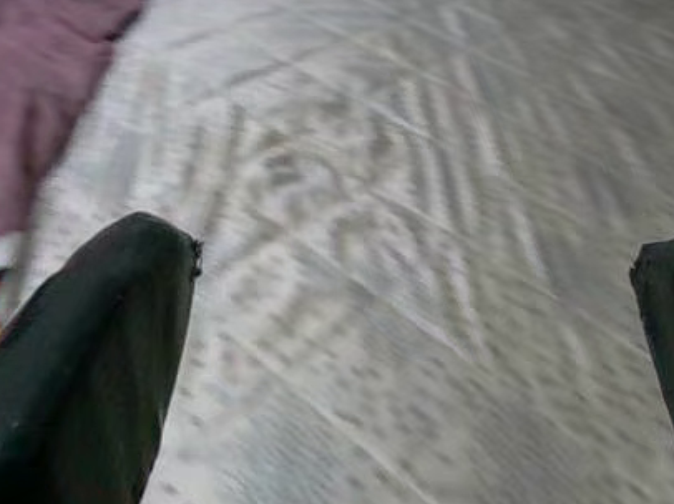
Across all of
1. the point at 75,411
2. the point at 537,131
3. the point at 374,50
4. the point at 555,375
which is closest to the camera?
the point at 75,411

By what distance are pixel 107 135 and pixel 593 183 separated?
45.0 centimetres

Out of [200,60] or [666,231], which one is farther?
[200,60]

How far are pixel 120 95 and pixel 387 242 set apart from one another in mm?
308

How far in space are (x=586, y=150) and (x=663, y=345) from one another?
0.619m

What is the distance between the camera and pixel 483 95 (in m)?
0.717

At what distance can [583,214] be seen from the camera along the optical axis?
1.943 ft

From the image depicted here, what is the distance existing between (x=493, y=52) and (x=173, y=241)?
2.525ft

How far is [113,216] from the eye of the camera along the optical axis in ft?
1.745

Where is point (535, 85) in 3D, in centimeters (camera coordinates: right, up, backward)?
(22.6, 18.9, -74.9)

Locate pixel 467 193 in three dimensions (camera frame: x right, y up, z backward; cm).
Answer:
(11.7, 5.2, -59.6)

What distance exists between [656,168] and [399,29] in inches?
13.45

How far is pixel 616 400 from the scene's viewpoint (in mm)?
454

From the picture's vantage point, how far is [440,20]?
83.7 cm

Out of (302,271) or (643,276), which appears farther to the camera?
(302,271)

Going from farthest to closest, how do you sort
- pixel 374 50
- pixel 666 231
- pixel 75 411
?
pixel 374 50, pixel 666 231, pixel 75 411

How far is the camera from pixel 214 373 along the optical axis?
0.439 metres

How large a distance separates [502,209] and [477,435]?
22.7 cm

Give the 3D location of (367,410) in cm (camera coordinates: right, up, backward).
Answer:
(2.0, -10.0, -43.0)

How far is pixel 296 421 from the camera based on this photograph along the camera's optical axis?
0.420m

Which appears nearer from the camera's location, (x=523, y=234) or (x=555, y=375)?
(x=555, y=375)

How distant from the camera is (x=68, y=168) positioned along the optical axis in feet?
1.862

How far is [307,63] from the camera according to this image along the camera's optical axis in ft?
2.384
